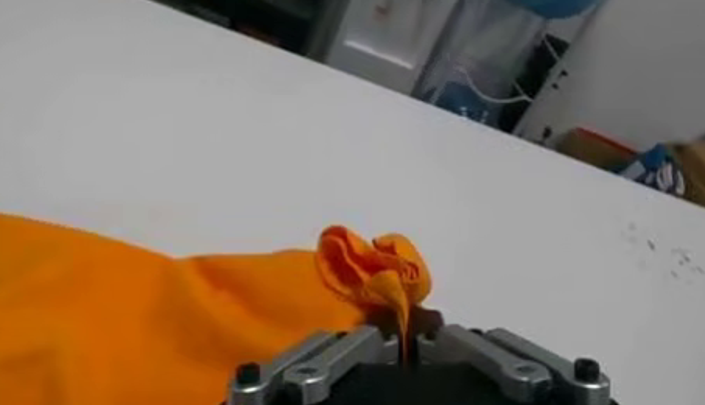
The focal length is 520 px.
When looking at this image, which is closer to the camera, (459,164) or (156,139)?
(156,139)

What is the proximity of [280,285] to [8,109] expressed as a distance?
0.799 feet

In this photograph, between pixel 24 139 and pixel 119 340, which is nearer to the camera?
pixel 119 340

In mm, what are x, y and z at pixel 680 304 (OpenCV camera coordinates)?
(343, 106, 520)

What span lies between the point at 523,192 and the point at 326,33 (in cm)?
125.9

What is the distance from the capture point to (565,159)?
0.680 metres

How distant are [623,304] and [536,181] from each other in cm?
17.6

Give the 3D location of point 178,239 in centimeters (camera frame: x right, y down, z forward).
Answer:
(-11.3, 2.4, 33.9)

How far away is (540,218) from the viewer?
0.539 m

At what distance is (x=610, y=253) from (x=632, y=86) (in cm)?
178.5

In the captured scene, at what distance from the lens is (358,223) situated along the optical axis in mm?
421

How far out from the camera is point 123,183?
357 mm

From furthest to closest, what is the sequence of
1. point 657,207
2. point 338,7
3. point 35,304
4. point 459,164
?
point 338,7, point 657,207, point 459,164, point 35,304

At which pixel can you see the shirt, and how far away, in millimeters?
(77, 354), 257 millimeters

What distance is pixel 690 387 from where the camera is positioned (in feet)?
1.399

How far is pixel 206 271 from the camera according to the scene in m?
0.292

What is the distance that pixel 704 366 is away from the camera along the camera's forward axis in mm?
455

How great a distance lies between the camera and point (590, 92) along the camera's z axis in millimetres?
2036
